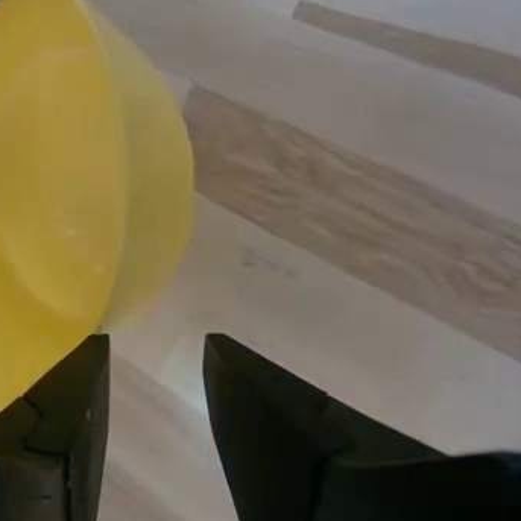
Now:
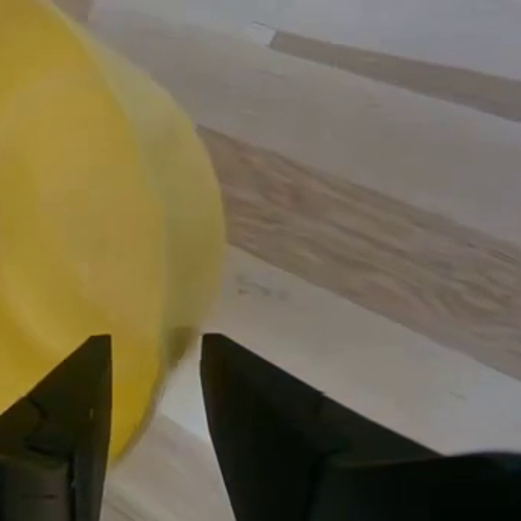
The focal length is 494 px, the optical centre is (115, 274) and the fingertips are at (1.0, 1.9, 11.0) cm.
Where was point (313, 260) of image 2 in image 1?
[323, 235]
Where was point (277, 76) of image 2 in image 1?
[296, 48]
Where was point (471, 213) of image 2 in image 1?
[487, 195]
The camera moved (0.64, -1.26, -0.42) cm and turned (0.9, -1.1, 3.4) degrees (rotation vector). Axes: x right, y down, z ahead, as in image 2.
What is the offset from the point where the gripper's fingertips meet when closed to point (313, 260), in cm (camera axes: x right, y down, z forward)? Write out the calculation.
Match in image 1: (323, 235)
Lens distortion: small
Corrected for the turn = (323, 235) rotated by (-0.9, 1.1, -3.4) degrees = (331, 230)
Shift in y = 230 - 260 = -30 px
Pixels from centre = 230 - 274 = -44 px
Depth = (focal length * move down - pixels from centre * move ahead) / shift = (494 * (-1.26) - (-44) * (-0.42)) / (-30) = (-622.44 - 18.48) / (-30) = -640.92 / (-30) = 21.4 cm
Right of the camera = (x - centre x) * depth / focal length = (313 - 115) * 21.4 / 494 = 8.6 cm
Down from the camera = (y - centre y) * depth / focal length = (260 - 274) * 21.4 / 494 = -0.6 cm
Offset = (right, down, depth) - fingertips = (8.6, -0.6, 21.4) - (1.0, 1.9, 11.0) = (7.6, -2.5, 10.4) cm
Between the fingers? no
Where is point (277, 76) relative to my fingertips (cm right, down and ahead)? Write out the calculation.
Match in image 1: (296, 48)
Lens distortion: small
Corrected for the turn = (296, 48) rotated by (-0.9, 1.1, -3.4) degrees = (292, 45)
Shift in y = 45 - 76 = -31 px
Pixels from centre = 45 - 274 = -229 px
Depth = (focal length * move down - pixels from centre * move ahead) / shift = (494 * (-1.26) - (-229) * (-0.42)) / (-31) = (-622.44 - 96.18) / (-31) = -718.62 / (-31) = 23.2 cm
Right of the camera = (x - centre x) * depth / focal length = (277 - 115) * 23.2 / 494 = 7.6 cm
Down from the camera = (y - centre y) * depth / focal length = (76 - 274) * 23.2 / 494 = -9.3 cm
Offset = (right, down, depth) - fingertips = (7.6, -9.3, 23.2) - (1.0, 1.9, 11.0) = (6.6, -11.2, 12.2) cm
Between the fingers? no
